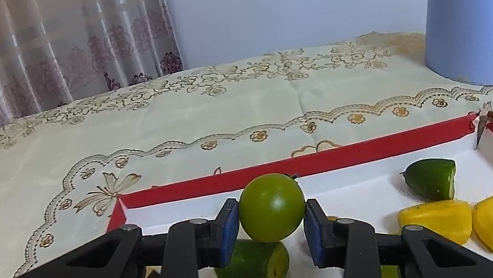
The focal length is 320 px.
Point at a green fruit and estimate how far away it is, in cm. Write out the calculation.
Pixel: (272, 201)
Opposite edges: (271, 174), (271, 242)
Apparent size = 242 − 174 = 68 px
True size ≈ 3.1 cm
Distance = focal length × true size / apparent size = 320 × 3.1 / 68 = 14.6 cm
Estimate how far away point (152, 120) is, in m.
0.40
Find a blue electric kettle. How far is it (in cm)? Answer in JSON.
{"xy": [476, 27], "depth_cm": 32.8}
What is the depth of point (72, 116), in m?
0.47
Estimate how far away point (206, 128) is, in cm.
36.3
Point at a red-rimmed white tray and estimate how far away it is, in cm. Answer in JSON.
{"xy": [357, 180], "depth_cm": 23.8}
